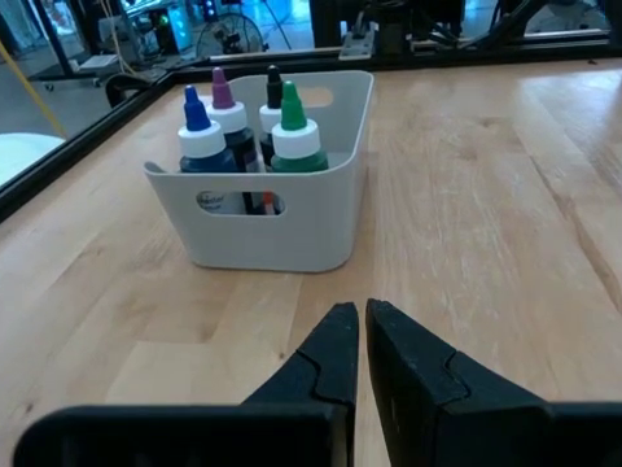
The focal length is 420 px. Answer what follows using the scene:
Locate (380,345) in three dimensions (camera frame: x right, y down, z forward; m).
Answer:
(0.015, 0.024, 0.088)

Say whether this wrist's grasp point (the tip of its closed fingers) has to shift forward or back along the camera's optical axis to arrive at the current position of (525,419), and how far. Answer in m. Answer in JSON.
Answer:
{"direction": "back", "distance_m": 0.070}

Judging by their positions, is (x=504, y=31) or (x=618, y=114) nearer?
(x=618, y=114)

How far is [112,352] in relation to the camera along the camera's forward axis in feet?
0.831

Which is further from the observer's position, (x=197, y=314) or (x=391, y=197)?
(x=391, y=197)

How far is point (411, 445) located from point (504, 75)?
622 millimetres

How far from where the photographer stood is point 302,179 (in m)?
0.235

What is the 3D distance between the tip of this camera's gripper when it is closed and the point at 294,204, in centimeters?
14.5

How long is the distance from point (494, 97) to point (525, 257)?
0.312 metres

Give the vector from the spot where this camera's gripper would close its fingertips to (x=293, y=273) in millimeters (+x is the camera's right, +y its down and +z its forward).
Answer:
(-24, 7, 184)

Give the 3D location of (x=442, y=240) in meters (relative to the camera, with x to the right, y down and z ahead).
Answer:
(0.095, 0.005, 0.303)

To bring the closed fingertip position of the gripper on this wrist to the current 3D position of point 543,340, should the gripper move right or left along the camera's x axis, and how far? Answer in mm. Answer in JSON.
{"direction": "right", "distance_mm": 114}

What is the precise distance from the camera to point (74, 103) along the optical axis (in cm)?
349.3

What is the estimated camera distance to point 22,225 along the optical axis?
391 millimetres

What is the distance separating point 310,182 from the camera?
0.774 feet

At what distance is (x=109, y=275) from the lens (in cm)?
31.6

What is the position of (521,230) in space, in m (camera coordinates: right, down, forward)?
(0.153, -0.002, 0.302)

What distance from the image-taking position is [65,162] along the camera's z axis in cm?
48.5

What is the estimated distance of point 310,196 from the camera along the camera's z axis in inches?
9.56

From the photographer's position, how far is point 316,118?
1.336 ft

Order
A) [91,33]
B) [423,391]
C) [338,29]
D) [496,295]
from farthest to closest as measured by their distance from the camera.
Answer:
[91,33] → [338,29] → [496,295] → [423,391]

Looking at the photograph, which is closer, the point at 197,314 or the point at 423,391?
the point at 423,391

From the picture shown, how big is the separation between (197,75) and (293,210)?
556mm

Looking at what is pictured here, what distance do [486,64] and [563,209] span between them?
398 millimetres

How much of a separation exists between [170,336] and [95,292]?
0.271 ft

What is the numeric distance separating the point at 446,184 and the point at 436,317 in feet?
0.513

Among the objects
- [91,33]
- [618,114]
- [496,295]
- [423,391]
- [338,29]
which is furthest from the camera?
[91,33]
